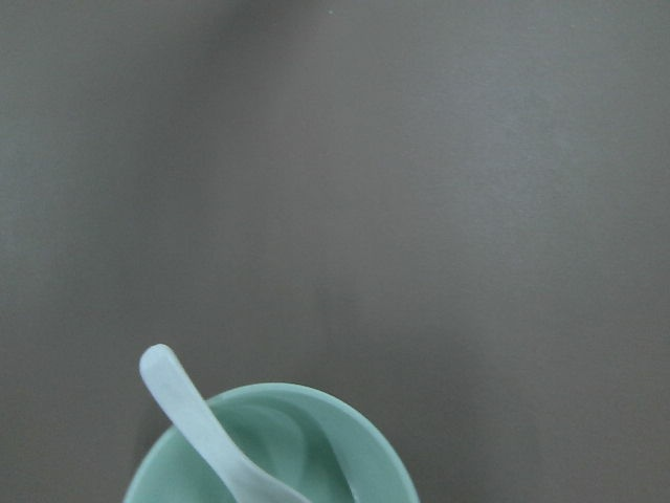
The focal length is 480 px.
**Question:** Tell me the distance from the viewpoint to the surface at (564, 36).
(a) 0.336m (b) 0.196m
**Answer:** (a)

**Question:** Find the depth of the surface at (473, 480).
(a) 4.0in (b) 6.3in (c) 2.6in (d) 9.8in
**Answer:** (d)

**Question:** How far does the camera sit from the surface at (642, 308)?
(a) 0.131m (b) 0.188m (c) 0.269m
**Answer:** (c)

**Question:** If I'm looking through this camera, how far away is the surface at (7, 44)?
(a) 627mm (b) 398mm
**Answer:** (b)

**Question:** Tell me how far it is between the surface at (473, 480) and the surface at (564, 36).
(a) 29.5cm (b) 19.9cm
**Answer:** (a)

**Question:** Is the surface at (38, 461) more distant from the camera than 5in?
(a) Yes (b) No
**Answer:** (a)

